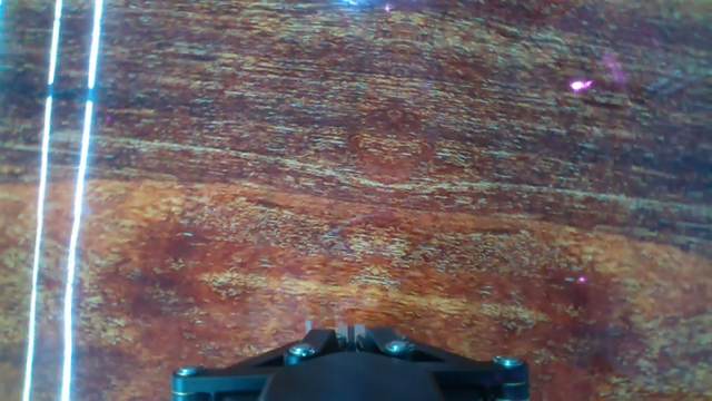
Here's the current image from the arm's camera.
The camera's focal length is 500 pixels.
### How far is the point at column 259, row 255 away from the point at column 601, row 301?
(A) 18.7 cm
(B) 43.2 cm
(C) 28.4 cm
A

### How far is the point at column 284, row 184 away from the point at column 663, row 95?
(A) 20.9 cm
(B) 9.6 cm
A

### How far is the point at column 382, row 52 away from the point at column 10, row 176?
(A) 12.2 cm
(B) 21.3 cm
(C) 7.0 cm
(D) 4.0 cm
B

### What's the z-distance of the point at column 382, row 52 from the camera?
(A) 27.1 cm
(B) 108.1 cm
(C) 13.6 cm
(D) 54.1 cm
A

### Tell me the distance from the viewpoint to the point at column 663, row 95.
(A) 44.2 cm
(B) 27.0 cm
B

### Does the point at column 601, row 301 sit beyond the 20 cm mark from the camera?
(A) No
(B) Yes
B

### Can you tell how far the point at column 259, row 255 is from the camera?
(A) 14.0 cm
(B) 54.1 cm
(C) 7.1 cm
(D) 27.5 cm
D

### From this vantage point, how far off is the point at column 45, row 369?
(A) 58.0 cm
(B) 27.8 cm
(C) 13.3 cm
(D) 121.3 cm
B

